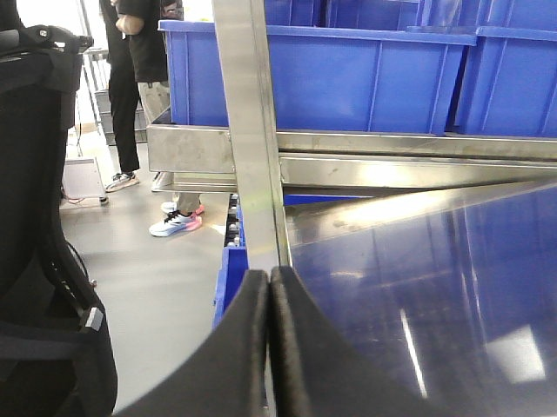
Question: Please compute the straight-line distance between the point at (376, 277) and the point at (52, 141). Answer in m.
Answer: As the crow flies, the point at (376, 277) to the point at (52, 141) is 0.565 m.

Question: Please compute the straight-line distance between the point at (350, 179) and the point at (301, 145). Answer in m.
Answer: As the crow flies, the point at (350, 179) to the point at (301, 145) is 0.090 m.

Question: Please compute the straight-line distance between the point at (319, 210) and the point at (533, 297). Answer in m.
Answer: As the crow flies, the point at (319, 210) to the point at (533, 297) is 0.300 m.

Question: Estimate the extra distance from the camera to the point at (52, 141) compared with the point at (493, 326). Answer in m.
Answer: With the point at (493, 326) set to zero depth, the point at (52, 141) sits at 0.368 m.

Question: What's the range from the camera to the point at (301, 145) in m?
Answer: From where the picture was taken, the point at (301, 145) is about 0.659 m away.

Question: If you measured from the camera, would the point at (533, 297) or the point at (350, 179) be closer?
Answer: The point at (533, 297) and the point at (350, 179) differ in depth, and the closer of them is the point at (533, 297).

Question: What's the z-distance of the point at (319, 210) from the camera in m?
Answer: The distance from the camera to the point at (319, 210) is 0.618 m.

